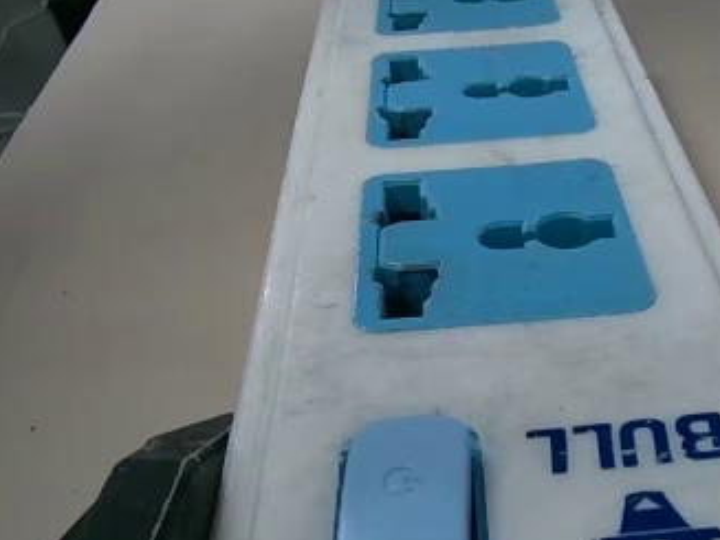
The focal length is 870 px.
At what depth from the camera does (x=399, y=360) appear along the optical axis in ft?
0.288

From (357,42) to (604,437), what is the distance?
107mm

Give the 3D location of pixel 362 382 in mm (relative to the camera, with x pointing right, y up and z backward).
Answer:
(0, -11, -85)

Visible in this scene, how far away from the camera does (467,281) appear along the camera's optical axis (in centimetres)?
9.8

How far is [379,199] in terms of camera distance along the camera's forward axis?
117 millimetres

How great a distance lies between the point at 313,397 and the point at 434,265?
0.026m

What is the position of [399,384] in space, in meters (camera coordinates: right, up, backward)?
(0.004, -0.011, -0.084)

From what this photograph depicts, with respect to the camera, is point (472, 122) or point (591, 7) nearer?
point (472, 122)

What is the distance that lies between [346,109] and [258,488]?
0.080m

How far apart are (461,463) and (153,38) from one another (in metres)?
0.241

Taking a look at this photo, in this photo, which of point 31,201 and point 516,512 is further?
point 31,201

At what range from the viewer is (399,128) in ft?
0.459

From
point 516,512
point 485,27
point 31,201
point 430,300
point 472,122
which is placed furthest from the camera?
point 31,201

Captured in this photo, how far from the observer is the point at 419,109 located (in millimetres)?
138

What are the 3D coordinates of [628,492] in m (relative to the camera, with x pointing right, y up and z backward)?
(0.022, -0.018, -0.069)

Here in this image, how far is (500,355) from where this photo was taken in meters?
0.086

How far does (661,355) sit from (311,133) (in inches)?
2.81

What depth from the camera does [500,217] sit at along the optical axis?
0.357 ft

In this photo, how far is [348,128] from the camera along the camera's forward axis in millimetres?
135

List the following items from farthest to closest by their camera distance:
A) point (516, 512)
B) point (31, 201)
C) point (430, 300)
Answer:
point (31, 201) > point (430, 300) > point (516, 512)

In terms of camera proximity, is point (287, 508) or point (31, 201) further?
point (31, 201)

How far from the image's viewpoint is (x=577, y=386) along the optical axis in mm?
81

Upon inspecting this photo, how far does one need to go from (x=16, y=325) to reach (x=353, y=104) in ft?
0.267
